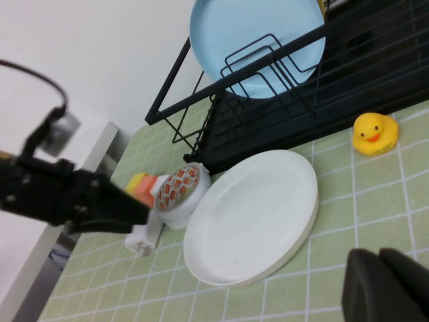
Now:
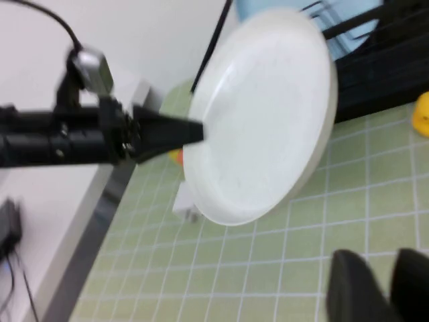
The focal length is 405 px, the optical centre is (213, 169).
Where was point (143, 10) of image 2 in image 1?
[110, 56]
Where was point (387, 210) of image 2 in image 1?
[331, 226]
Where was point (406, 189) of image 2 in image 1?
[349, 205]
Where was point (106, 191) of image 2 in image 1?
[62, 235]
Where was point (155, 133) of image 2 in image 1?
moved
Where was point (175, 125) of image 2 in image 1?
moved
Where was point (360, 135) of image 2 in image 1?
[307, 159]
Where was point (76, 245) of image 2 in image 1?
[27, 291]
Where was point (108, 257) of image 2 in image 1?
[58, 300]
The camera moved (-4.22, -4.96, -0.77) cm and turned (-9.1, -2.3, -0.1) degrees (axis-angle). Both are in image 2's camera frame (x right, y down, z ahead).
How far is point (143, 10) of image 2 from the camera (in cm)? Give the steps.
Same point in image 1: (110, 56)
Lens distortion: small
With the camera's turn undone = (110, 56) rotated by (9.1, 2.3, 0.1) degrees = (122, -16)
Parallax in y = -16 - 10 = -26 px
Pixels from centre = -16 - 169 = -185 px
Depth = (focal length * move down - pixels from centre * move ahead) / parallax = (405 * (-4.96) - (-185) * (-0.77)) / (-26) = (-2008.8 - 142.45) / (-26) = -2151.25 / (-26) = 82.7 cm
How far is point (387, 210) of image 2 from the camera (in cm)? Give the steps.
Same point in image 1: (331, 226)
Lens distortion: small
With the camera's turn undone = (331, 226) rotated by (9.1, 2.3, 0.1) degrees = (348, 162)
Parallax in y = 162 - 210 = -48 px
Pixels from centre = 162 - 169 = -7 px
Depth = (focal length * move down - pixels from centre * move ahead) / parallax = (405 * (-4.96) - (-7) * (-0.77)) / (-48) = (-2008.8 - 5.39) / (-48) = -2014.19 / (-48) = 42.0 cm
